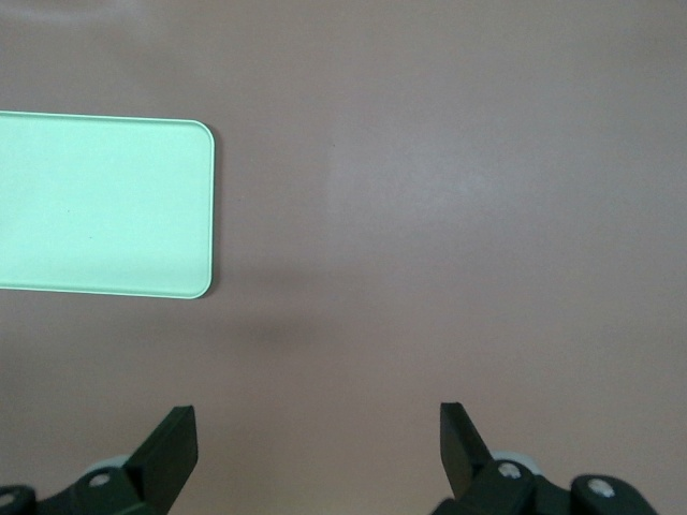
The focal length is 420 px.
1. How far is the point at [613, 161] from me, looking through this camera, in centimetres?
60.5 cm.
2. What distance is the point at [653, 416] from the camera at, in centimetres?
64.6 cm.
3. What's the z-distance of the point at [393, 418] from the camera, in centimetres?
65.7 cm.
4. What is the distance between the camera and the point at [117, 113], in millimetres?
615 mm.
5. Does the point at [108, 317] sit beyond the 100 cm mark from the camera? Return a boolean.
False
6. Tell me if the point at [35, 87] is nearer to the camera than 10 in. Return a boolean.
False
